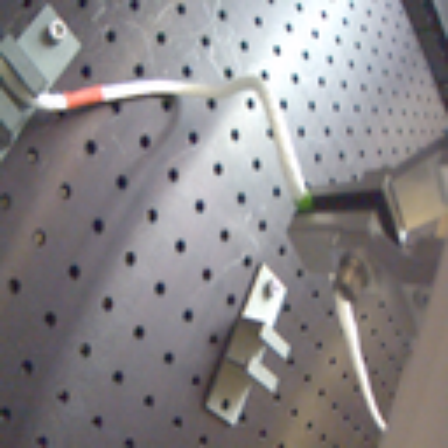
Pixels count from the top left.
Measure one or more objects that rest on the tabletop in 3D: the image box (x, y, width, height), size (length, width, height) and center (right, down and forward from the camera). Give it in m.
- metal bracket: [206, 266, 84, 161], [0.089, 0.033, 0.029], [0.023, 0.066, 0.253] m

